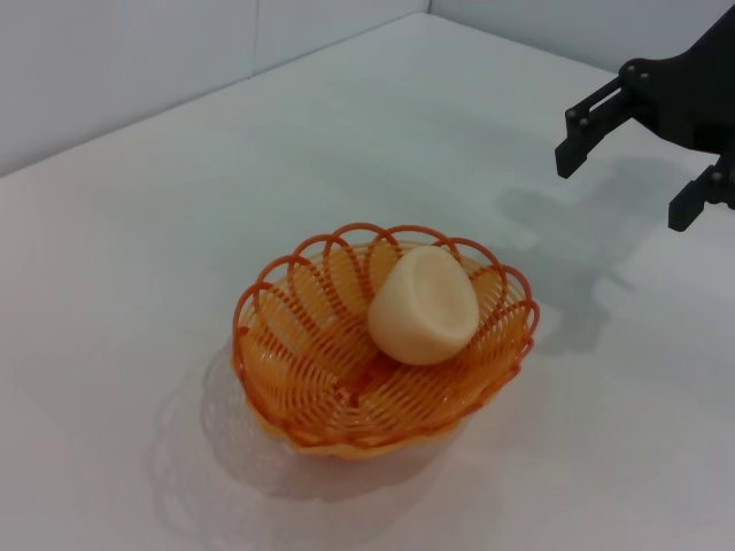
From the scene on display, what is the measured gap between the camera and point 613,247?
52.5cm

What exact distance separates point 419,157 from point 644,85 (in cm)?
23.3

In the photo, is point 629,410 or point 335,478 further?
point 629,410

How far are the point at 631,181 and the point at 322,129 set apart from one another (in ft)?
0.901

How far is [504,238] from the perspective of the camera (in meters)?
0.509

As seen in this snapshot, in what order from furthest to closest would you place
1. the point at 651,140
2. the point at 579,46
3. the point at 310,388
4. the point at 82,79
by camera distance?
the point at 579,46, the point at 651,140, the point at 82,79, the point at 310,388

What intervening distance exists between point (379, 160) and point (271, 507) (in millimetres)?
339

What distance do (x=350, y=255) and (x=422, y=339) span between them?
3.03 inches

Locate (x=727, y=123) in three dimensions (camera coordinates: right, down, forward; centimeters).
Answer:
(18.2, -7.7, 35.0)

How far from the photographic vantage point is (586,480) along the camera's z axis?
0.344 metres

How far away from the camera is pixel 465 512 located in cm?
31.6

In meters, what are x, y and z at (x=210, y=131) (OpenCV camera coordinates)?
(-0.119, -0.118, 0.563)

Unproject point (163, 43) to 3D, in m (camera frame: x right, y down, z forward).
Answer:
(-0.152, -0.183, 0.547)

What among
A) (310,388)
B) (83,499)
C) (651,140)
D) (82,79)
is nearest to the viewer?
(83,499)

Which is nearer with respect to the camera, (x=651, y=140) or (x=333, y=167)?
(x=333, y=167)

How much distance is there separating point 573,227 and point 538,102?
0.248 metres

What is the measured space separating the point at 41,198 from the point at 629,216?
1.433ft

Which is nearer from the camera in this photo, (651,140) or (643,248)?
(643,248)

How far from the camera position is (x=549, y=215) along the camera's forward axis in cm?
54.7

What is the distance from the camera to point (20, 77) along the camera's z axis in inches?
17.83

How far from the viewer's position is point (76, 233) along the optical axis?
429 millimetres

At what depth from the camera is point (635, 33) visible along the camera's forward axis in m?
0.855

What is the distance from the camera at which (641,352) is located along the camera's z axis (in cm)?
43.1
